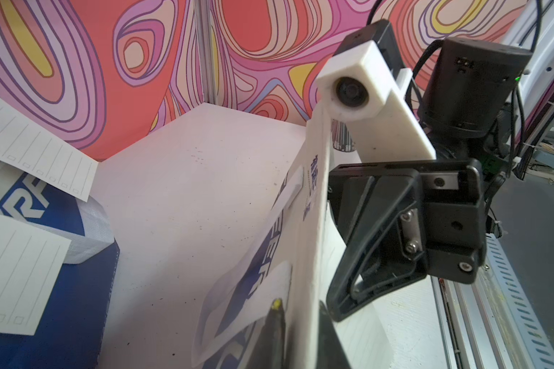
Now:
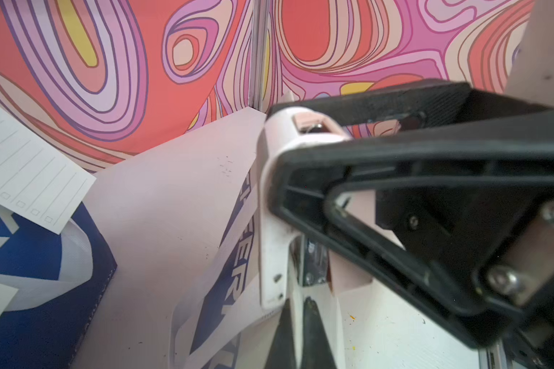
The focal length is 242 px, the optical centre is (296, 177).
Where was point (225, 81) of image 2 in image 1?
[178, 80]
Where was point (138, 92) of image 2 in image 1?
[96, 98]
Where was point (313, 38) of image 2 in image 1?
[256, 29]
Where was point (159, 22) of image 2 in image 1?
[107, 27]
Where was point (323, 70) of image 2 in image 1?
[270, 57]
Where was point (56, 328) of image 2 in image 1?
[92, 288]
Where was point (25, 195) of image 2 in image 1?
[52, 173]
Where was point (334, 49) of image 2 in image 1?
[277, 37]
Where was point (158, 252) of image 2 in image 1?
[154, 233]
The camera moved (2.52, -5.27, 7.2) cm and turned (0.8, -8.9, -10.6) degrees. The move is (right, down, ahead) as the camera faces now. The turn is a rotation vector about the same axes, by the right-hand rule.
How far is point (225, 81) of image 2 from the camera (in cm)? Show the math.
Match in image 1: (178, 80)
Lens distortion: small, but non-square pixels can throw off triangulation
Depth by eye ≈ 71.7 cm
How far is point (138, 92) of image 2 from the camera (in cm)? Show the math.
Match in image 1: (96, 98)
Lens distortion: small, but non-square pixels can throw off triangulation
Depth by eye ≈ 51.2 cm
